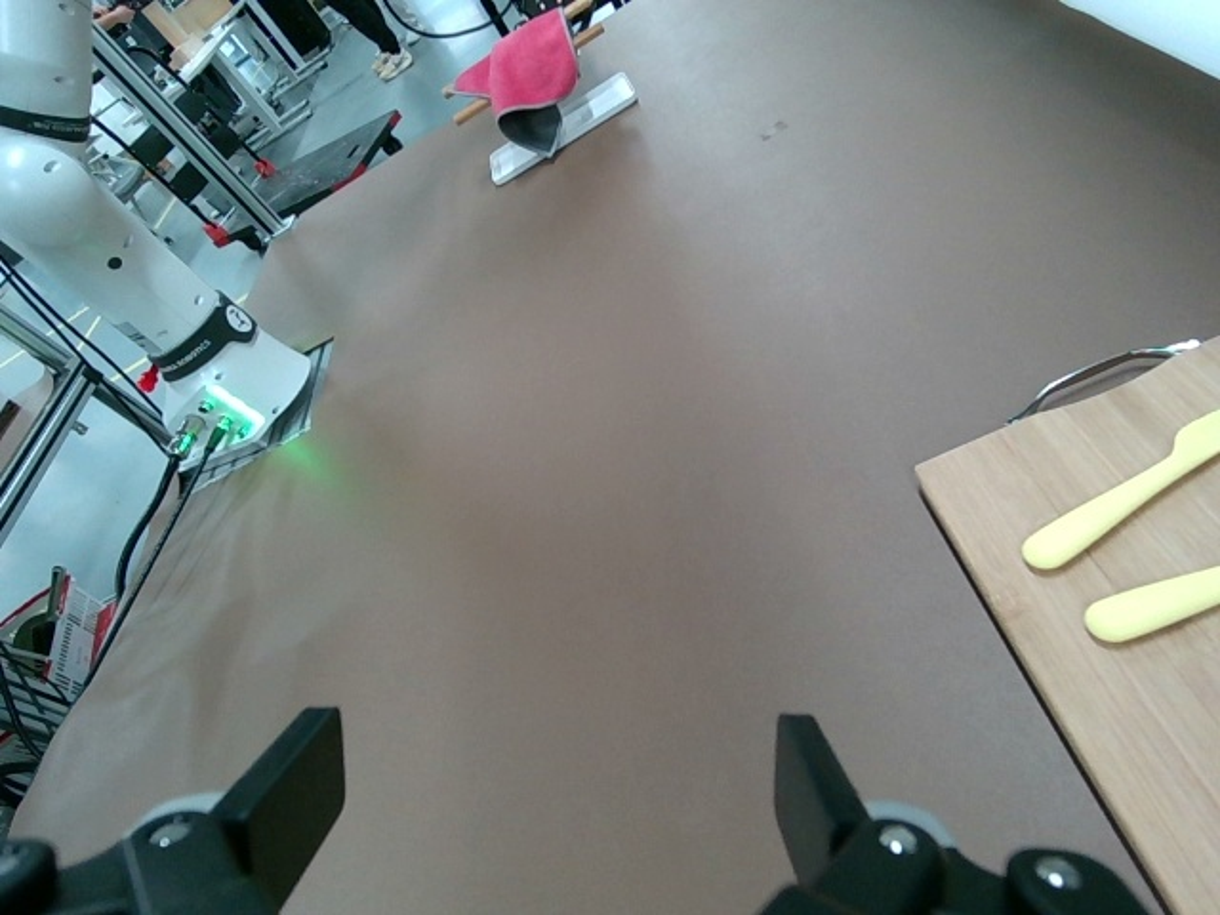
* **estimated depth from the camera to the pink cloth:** 0.97 meters
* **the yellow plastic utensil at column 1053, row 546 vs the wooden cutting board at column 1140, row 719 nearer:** the wooden cutting board
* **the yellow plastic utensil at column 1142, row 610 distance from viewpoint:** 0.35 meters
